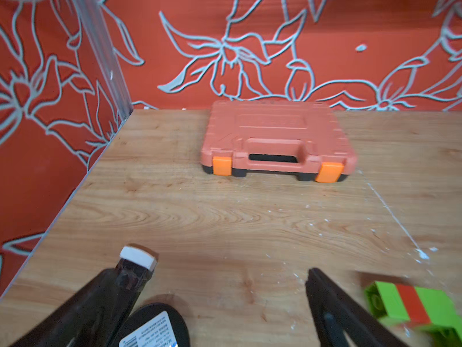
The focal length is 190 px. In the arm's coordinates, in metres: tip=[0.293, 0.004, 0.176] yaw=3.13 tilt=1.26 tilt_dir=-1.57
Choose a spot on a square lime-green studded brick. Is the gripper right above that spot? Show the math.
Square lime-green studded brick: pixel (386, 306)
Where the gripper would land: (217, 333)
Gap right in the image ≈ 0.178 m
Gap up in the image ≈ 0.015 m
Image right, in the arm's axes = (cos(yaw), sin(yaw)) = (cos(3.13), sin(3.13)) = (-1.000, 0.012)
Image up, in the arm's axes = (-sin(yaw), cos(yaw)) = (-0.012, -1.000)
Move = gap right × image right + gap up × image up = 0.178 × (-1.000, 0.012) + 0.015 × (-0.012, -1.000) = (-0.178, -0.013) m
New position = tip + move = (0.293, 0.004) + (-0.178, -0.013) = (0.115, -0.009) m
Distance to move = √((-0.178)² + (-0.013)²) = 0.178 m
Lined up (within 0.02 m)? 0.178 ≥ 0.02, so no
